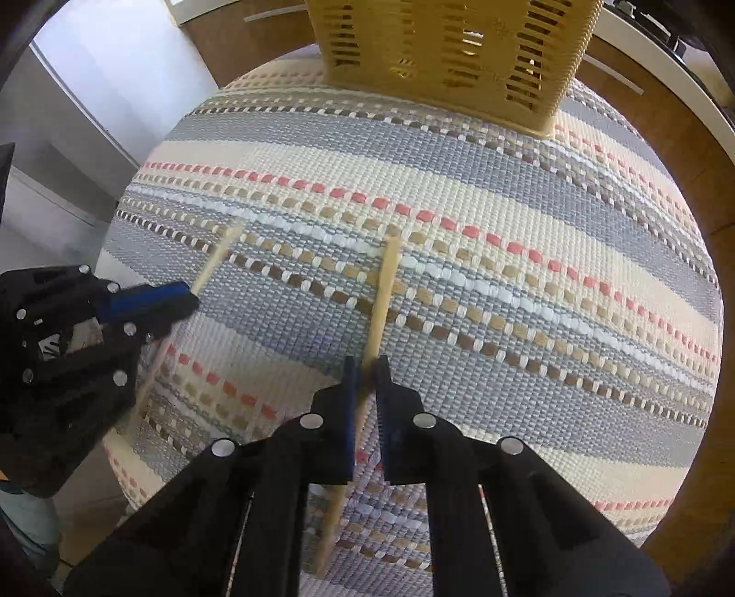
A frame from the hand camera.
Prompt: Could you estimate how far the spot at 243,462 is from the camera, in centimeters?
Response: roughly 6.4 cm

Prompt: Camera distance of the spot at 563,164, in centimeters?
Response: roughly 14.3 cm

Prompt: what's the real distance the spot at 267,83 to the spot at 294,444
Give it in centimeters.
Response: roughly 28.4 cm

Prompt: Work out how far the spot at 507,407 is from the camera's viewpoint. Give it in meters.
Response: roughly 0.117 m

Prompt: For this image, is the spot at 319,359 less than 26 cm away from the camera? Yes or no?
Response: yes

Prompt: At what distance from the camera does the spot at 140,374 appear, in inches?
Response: roughly 5.7 in

